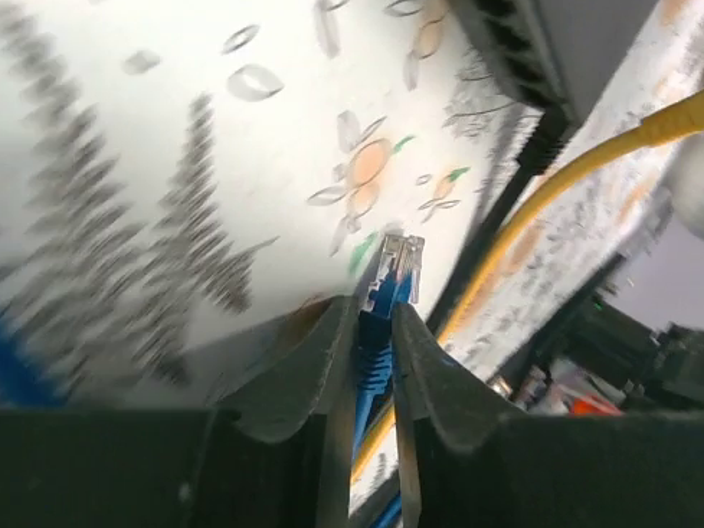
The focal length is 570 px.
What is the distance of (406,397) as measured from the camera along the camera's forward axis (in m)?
0.086

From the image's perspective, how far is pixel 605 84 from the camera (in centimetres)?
13.9

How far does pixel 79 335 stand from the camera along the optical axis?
0.294 feet

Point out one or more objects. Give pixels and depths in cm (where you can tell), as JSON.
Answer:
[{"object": "yellow cable", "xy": [579, 169]}, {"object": "blue plug", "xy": [396, 266], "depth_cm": 15.2}]

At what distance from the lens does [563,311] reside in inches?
17.92

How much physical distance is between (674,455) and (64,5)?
0.071 m

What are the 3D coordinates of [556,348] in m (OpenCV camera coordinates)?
(0.172, 0.071, 0.467)

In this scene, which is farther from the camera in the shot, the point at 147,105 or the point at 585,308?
the point at 585,308

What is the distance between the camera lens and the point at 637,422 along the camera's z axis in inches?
1.29

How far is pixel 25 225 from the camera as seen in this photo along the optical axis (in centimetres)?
7.3

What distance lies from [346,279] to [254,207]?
4.7 centimetres

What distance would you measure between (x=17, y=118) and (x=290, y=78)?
42mm

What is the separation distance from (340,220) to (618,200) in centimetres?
32.6

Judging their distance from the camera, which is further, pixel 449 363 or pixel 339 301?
pixel 339 301

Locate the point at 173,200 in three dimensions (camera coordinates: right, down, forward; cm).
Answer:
(-2.8, -1.0, 8.9)

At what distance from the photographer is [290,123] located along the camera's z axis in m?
0.100

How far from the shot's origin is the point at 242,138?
3.67 inches
